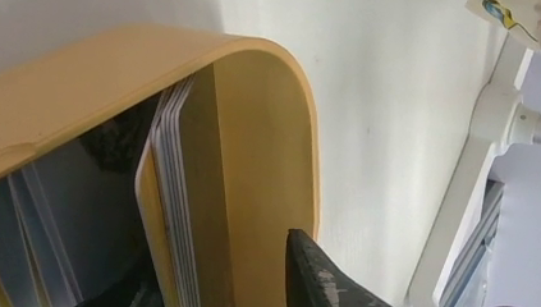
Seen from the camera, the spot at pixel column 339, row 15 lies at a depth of 23.9 cm.
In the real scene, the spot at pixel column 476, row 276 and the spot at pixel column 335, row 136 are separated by 48.1 cm, point to point.
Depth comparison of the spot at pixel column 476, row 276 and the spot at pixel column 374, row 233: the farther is the spot at pixel column 476, row 276.
